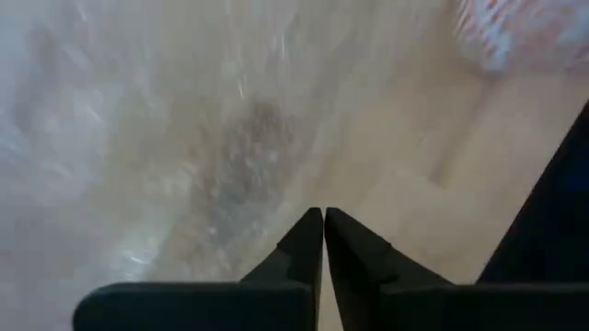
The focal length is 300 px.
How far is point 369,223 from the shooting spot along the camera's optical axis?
19.5 cm

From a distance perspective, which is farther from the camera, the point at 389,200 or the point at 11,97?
the point at 389,200

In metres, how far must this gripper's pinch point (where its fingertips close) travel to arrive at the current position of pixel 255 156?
0.08

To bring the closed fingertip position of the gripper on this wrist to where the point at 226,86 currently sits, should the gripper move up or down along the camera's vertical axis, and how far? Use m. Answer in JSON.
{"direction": "up", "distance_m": 0.064}

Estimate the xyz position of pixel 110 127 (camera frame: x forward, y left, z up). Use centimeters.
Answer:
(15.5, 9.8, 2.2)

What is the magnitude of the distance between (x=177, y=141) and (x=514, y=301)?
0.526ft

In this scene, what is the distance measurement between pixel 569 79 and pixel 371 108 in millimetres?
150

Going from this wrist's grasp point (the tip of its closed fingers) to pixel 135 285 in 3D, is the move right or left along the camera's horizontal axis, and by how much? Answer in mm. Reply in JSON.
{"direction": "left", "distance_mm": 29}

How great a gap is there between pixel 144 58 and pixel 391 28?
14.0 centimetres

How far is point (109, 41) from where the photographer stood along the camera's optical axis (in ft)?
0.49

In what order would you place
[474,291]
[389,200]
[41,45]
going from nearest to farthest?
[474,291]
[41,45]
[389,200]

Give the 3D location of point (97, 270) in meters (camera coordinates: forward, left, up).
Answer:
(0.165, 0.112, -0.057)

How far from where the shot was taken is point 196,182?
0.553 feet

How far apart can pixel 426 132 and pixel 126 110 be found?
0.586 ft

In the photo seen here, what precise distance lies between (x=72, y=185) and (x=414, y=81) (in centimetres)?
20.6

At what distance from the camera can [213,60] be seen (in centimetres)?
16.0

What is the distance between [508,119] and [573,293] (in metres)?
0.21

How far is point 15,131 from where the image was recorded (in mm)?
147

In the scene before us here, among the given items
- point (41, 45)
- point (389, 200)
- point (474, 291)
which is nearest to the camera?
point (474, 291)

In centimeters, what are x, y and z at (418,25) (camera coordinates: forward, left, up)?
(18.0, -7.4, 8.8)

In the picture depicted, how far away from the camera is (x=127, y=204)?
0.16 meters

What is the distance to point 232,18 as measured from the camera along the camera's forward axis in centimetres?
15.8

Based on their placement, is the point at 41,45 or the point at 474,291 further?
the point at 41,45

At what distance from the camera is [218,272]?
17.9 cm

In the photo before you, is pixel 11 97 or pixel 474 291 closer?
pixel 474 291

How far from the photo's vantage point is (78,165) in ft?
0.51

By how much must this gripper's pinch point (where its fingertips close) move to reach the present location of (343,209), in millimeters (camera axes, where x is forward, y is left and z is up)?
(80, -19, -7)
